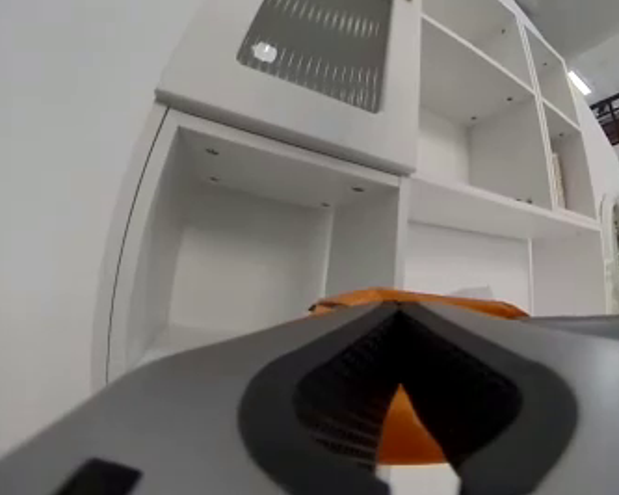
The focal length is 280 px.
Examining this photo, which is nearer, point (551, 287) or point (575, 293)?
point (575, 293)

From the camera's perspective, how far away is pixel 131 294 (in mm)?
234

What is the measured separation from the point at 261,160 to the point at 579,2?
578.9cm

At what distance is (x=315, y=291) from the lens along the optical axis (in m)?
0.52

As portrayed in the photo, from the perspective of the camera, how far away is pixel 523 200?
19.66 inches

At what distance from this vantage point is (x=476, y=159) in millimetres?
632

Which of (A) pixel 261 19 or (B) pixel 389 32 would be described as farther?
(B) pixel 389 32

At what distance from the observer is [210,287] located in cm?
47.1

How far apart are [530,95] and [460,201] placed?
1.298 feet

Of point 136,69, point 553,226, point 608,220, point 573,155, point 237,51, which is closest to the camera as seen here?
point 237,51

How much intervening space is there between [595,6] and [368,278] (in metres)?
5.85

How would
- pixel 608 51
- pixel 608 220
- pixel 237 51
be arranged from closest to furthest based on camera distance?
pixel 237 51, pixel 608 220, pixel 608 51

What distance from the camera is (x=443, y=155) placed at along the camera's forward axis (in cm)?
63.6

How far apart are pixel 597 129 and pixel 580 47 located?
417.1cm

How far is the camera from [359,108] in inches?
11.45

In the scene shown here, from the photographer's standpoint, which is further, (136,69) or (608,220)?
(608,220)

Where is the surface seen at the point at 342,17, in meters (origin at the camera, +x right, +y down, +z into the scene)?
(0.030, -0.299, 0.287)

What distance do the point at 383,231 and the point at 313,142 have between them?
14.1cm

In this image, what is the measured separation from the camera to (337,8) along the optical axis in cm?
28.5

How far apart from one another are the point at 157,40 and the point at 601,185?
6.671 feet

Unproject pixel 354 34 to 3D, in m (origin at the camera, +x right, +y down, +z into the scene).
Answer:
(0.046, -0.274, 0.292)

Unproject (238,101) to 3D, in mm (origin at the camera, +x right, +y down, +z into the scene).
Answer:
(-74, -135, 249)

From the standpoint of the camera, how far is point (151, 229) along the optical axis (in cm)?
26.2
